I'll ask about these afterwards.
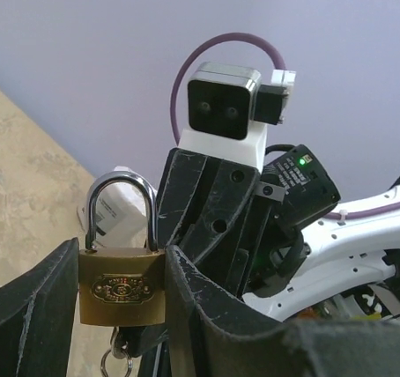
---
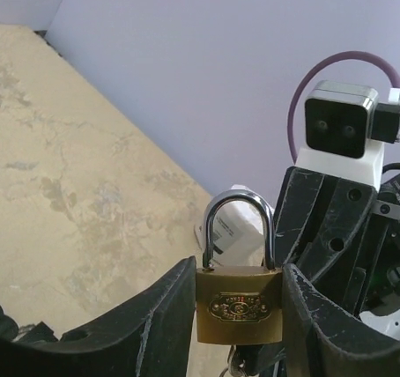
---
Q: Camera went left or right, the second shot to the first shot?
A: Right.
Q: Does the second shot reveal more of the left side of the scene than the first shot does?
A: Yes.
